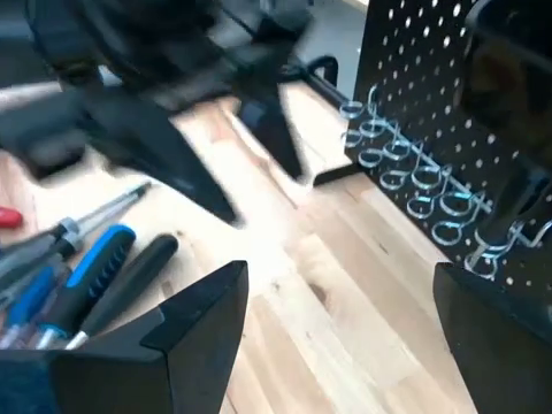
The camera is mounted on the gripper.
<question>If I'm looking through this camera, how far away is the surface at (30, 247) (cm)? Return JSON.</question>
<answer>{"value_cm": 39.1}</answer>
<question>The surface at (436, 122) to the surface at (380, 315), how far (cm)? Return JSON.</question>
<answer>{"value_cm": 19.3}</answer>
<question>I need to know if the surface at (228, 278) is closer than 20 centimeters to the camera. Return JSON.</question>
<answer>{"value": true}</answer>
